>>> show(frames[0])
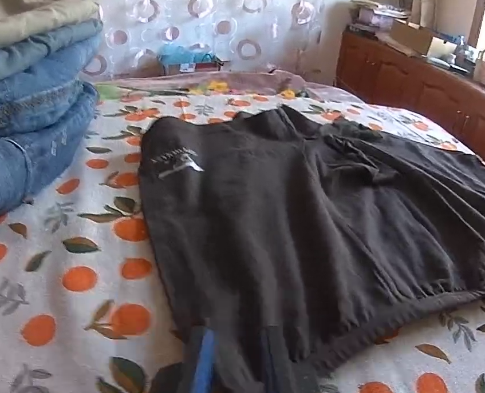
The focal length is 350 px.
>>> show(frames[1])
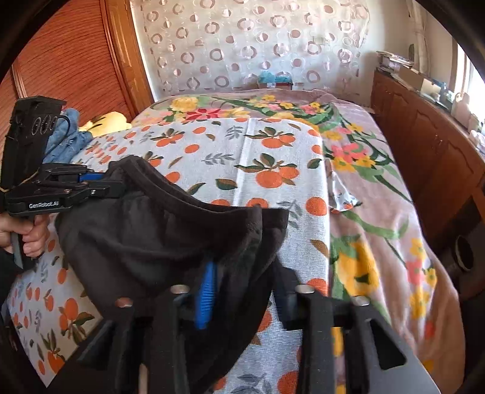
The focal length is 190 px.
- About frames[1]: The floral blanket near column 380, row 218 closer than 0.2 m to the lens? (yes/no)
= no
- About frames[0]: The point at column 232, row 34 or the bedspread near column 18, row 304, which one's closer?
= bedspread near column 18, row 304
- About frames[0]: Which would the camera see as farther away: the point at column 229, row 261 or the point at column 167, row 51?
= point at column 167, row 51
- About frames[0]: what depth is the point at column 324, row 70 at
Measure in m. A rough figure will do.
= 2.18
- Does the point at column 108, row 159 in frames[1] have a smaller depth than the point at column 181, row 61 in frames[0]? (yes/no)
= yes
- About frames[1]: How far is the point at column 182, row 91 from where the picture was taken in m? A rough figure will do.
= 1.81
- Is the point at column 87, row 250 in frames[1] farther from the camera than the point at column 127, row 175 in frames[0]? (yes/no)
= no
